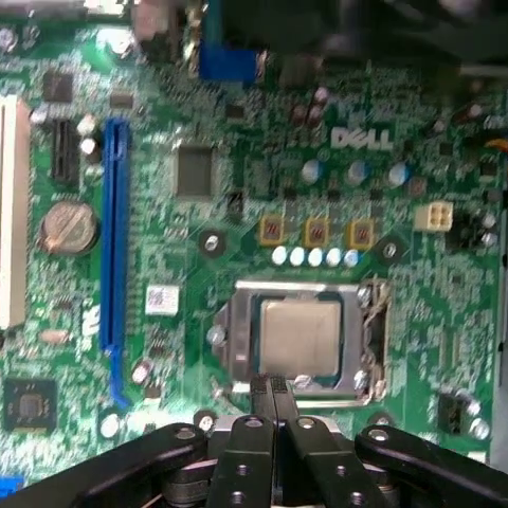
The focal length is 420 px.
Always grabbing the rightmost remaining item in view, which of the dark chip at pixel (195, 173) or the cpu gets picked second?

The dark chip.

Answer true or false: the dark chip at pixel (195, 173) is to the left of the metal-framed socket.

True.

